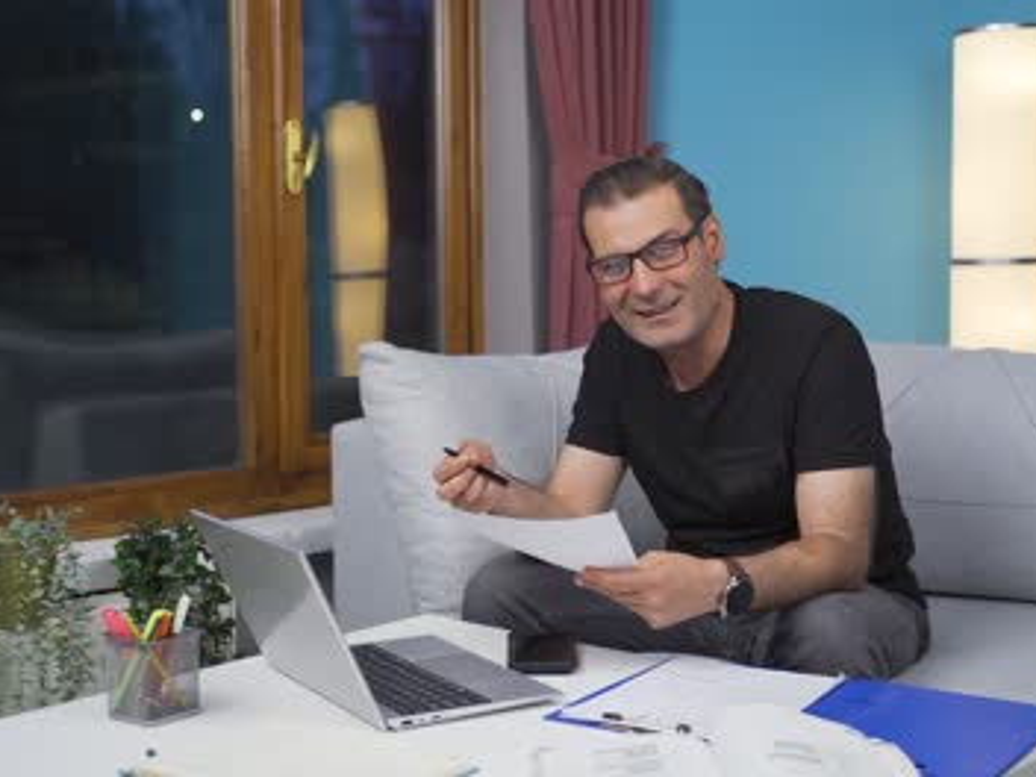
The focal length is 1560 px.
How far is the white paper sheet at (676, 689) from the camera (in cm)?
148.8
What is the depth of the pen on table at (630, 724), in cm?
139.6
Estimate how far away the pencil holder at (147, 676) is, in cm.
146.1
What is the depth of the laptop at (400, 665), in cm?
151.4
